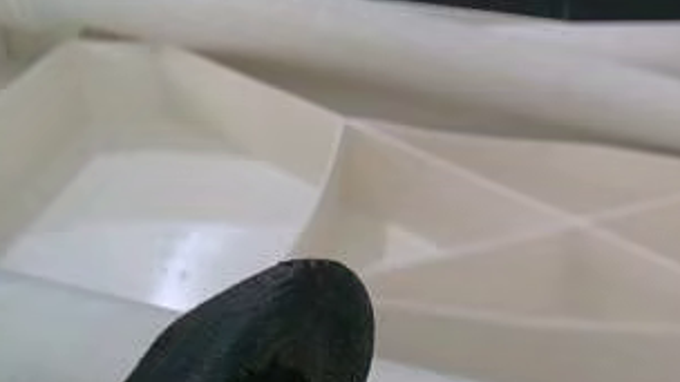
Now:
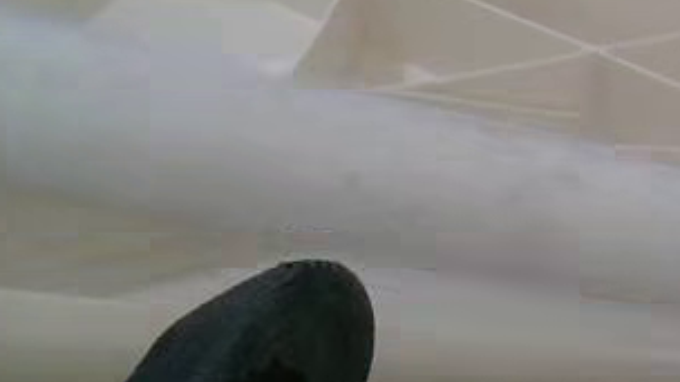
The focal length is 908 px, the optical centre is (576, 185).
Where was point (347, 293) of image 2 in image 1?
on the gripper
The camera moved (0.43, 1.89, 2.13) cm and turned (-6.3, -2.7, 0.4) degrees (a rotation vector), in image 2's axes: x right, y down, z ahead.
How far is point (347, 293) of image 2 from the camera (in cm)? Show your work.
Match in image 1: it moves with the camera, so can't triangulate
Depth ≈ 9.8 cm
